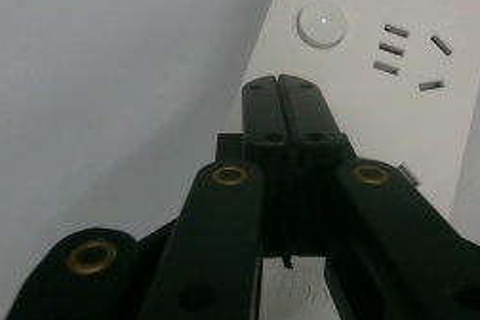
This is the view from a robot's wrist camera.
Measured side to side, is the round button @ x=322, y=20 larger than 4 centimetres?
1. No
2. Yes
1
